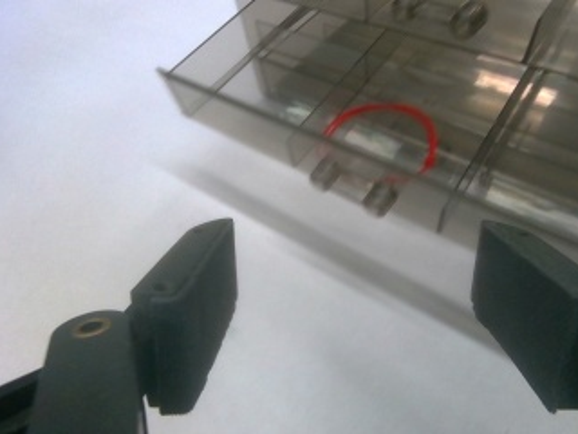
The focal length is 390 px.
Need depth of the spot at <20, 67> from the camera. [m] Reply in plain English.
The estimated depth of the spot at <20, 67> from the camera is 0.343 metres.
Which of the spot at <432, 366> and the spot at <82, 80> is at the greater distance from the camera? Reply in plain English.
Out of the spot at <432, 366> and the spot at <82, 80>, the one further from the camera is the spot at <82, 80>.
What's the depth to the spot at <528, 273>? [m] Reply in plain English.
The spot at <528, 273> appears at a camera distance of 0.074 metres.
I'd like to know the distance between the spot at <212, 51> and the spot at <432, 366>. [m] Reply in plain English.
The distance separating the spot at <212, 51> and the spot at <432, 366> is roughly 0.187 metres.
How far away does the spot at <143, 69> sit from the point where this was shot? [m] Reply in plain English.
From where the picture was taken, the spot at <143, 69> is about 0.314 metres away.
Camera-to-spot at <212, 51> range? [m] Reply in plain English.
The camera is separated from the spot at <212, 51> by 0.211 metres.
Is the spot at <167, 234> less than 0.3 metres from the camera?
yes
